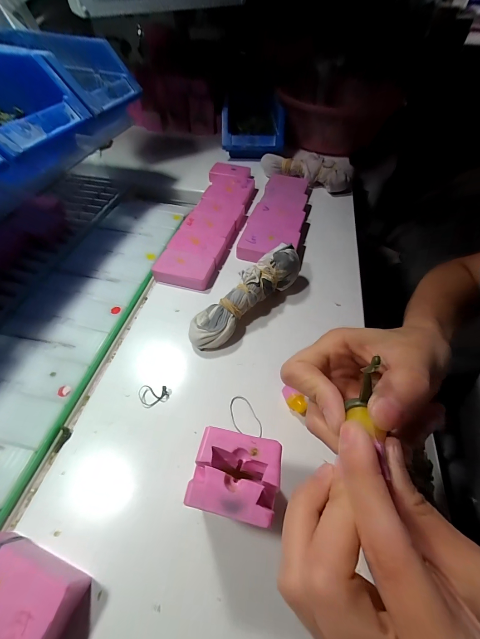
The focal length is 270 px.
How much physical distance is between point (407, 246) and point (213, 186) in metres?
0.833

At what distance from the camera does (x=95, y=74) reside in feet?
1.216

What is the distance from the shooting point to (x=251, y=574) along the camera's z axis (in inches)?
6.95

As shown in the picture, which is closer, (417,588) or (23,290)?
(417,588)

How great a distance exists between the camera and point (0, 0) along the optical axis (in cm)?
43.0

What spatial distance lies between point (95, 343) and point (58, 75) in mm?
286

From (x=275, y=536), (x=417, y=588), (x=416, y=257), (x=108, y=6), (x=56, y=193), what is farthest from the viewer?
(x=416, y=257)

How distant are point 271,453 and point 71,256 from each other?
0.351 metres

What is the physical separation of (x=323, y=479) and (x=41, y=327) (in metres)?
0.302

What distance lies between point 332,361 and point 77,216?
0.445 meters

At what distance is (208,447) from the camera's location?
0.526 ft

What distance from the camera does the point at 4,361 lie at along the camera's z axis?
10.19 inches

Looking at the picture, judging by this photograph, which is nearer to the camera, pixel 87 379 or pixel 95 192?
pixel 87 379

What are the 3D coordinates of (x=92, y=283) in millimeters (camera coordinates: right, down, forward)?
(-177, -44, 325)

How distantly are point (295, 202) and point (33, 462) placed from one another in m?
0.443

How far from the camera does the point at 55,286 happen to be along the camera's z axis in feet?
1.045

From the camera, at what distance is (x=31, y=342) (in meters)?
0.273

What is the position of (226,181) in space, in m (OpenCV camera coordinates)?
(-0.024, -0.243, 0.475)

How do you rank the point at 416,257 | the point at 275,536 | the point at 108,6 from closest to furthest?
1. the point at 275,536
2. the point at 108,6
3. the point at 416,257

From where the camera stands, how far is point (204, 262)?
1.123ft

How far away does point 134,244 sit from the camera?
37.5 cm

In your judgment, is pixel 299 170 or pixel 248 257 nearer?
pixel 248 257

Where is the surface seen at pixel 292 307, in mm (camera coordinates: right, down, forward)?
(63, -14, 323)
